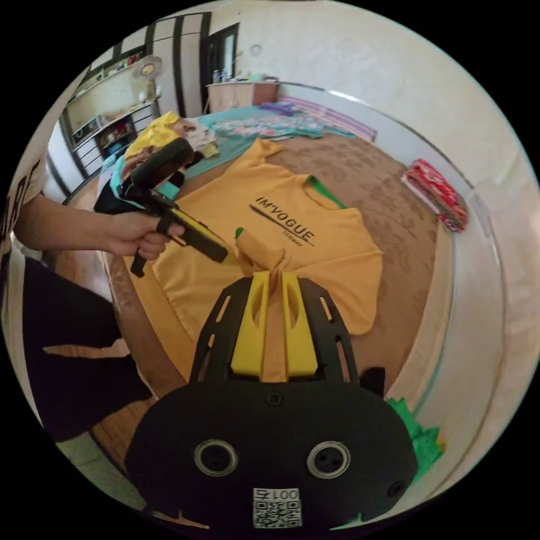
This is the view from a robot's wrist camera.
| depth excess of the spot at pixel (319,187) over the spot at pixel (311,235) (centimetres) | 9.5 |
